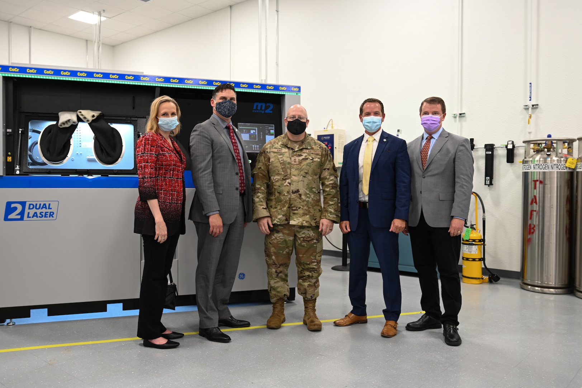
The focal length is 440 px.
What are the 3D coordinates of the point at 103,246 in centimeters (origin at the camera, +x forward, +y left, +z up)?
(345, 148, -42)

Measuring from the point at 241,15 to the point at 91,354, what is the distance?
6.57 metres

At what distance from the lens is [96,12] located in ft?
26.9

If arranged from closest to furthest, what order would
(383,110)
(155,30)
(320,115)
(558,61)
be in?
(383,110) → (558,61) → (320,115) → (155,30)

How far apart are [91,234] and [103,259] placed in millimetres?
219

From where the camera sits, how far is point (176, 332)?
10.1 feet

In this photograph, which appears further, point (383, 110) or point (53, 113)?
point (53, 113)

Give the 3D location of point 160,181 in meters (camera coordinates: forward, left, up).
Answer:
(2.65, 0.79, 0.07)

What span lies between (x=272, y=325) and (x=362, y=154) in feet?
4.60

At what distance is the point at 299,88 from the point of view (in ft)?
13.9

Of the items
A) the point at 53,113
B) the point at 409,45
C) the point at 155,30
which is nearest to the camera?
the point at 53,113

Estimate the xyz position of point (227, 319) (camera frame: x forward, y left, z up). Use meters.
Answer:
(3.25, 0.47, -0.93)

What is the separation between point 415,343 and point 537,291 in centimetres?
239

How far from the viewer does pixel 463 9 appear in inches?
213

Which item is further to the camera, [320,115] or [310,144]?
[320,115]

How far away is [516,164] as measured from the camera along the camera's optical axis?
16.6 ft

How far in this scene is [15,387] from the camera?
2.21 metres

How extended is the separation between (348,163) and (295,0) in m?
4.96

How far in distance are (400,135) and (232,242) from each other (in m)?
3.71

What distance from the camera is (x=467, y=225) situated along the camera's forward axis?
5.38 m

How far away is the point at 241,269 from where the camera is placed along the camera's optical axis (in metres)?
3.83

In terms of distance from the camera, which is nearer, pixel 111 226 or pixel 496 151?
pixel 111 226

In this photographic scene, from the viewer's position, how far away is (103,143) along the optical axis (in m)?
3.89
